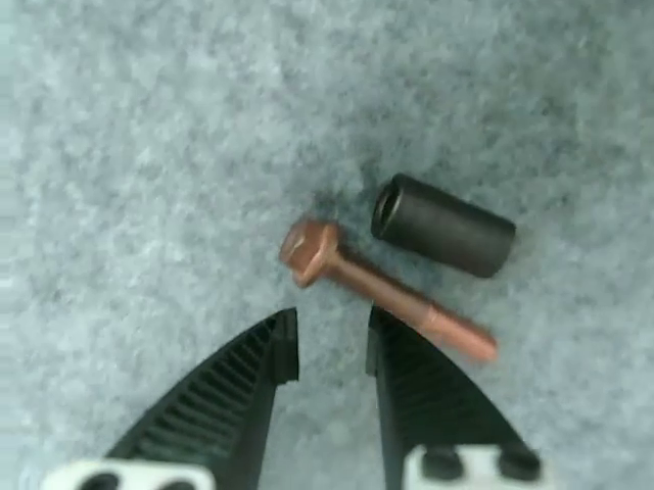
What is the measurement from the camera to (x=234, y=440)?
8.3 cm

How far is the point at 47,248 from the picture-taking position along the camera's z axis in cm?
13.3

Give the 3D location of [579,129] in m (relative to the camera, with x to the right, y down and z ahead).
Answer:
(0.068, -0.031, 0.123)

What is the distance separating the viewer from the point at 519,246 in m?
0.137

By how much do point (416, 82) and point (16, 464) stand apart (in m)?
0.188

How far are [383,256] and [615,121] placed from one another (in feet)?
0.234

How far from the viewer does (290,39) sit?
0.370ft

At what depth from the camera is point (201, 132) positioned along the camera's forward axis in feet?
0.398

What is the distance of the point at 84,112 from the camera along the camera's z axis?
119mm

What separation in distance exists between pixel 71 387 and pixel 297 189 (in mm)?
101

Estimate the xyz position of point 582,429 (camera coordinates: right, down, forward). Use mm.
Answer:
(93, 66, 167)

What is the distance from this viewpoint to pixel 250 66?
4.53 inches

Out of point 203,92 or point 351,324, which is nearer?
point 203,92

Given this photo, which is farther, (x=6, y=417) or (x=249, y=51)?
(x=6, y=417)

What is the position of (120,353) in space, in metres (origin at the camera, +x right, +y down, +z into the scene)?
(-0.066, 0.035, 0.148)

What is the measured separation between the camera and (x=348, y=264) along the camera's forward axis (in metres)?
0.127

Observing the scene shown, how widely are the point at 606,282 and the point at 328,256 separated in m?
0.089

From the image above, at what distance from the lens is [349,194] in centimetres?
12.9

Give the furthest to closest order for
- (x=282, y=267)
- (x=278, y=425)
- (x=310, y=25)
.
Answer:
1. (x=278, y=425)
2. (x=282, y=267)
3. (x=310, y=25)

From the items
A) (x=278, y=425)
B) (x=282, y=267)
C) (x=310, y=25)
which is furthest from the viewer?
(x=278, y=425)

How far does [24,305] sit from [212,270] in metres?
0.059

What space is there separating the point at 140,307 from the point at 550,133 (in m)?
0.128
